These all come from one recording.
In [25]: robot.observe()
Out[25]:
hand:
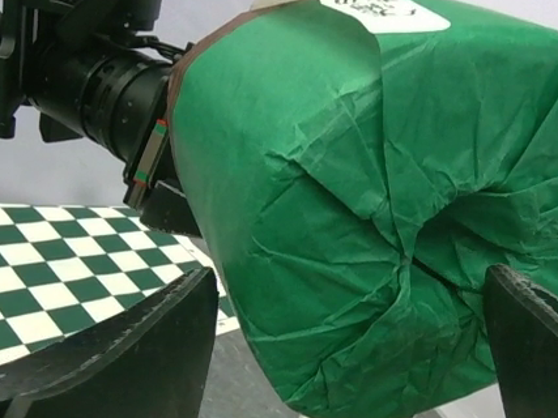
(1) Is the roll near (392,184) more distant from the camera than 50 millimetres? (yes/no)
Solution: Yes
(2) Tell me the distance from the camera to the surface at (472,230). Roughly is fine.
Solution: 140 millimetres
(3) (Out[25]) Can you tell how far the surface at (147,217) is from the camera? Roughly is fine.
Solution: 256 millimetres
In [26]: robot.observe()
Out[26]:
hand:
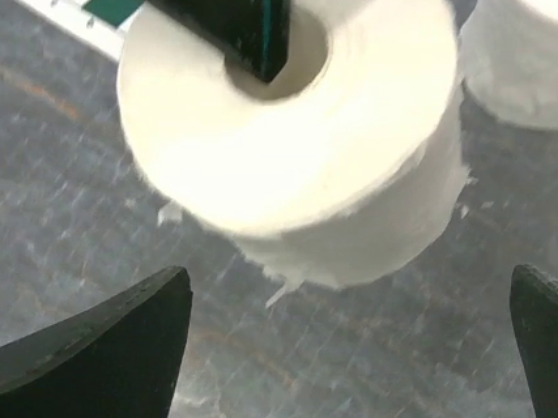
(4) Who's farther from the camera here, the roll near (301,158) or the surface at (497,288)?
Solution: The surface at (497,288)
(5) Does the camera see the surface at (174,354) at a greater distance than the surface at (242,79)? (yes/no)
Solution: No
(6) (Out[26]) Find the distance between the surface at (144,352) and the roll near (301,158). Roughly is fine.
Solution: 70 millimetres
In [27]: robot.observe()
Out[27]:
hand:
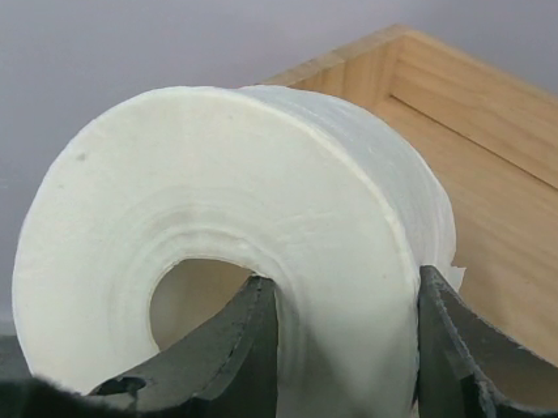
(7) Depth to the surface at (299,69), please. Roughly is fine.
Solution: 356 millimetres
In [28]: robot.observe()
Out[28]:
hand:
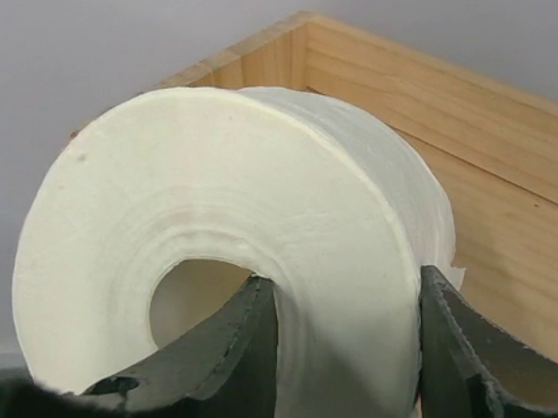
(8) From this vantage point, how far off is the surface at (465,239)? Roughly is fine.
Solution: 291 millimetres
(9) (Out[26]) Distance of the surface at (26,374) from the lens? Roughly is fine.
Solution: 84 millimetres
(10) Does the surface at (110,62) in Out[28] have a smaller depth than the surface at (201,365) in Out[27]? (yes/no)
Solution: No
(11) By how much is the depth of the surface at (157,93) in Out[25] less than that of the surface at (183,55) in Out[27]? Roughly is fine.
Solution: 264 millimetres
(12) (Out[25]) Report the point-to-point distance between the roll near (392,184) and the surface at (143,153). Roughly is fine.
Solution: 170 millimetres
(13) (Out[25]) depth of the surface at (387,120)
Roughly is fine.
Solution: 113 millimetres
